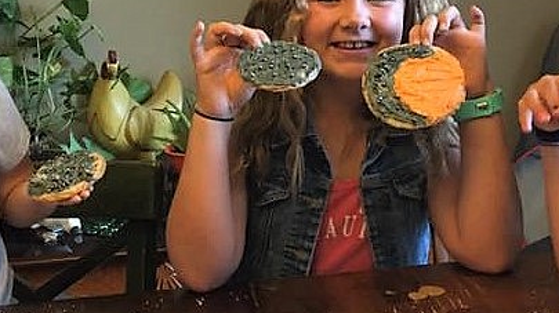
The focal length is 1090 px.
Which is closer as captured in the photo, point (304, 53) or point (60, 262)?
point (304, 53)

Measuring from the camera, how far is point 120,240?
1914 millimetres

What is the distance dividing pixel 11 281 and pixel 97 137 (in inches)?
42.7

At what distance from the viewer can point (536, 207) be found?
291cm

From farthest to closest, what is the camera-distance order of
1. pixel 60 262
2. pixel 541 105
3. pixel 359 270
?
pixel 60 262 → pixel 359 270 → pixel 541 105

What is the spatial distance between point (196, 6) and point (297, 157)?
4.39ft

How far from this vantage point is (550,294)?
57.6 inches

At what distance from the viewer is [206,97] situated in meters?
1.58

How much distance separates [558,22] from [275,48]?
67.0 inches

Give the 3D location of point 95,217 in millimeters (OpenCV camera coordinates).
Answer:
(-315, 104, 1854)

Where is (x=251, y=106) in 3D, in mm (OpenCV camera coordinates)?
(-44, -78, 1732)

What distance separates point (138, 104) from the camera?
287 cm

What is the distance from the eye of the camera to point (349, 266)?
1.72 meters

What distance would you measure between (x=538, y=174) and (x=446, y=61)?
62.0 inches

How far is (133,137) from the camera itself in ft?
9.07

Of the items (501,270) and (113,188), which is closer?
(501,270)

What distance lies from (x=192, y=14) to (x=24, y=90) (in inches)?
19.5

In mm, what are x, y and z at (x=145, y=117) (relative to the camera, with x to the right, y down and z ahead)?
(-342, -98, 2775)

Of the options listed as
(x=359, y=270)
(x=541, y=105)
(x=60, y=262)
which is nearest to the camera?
(x=541, y=105)

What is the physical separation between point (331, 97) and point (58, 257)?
117 cm

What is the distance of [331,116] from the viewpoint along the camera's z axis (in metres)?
1.74

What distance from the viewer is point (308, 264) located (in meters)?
1.70
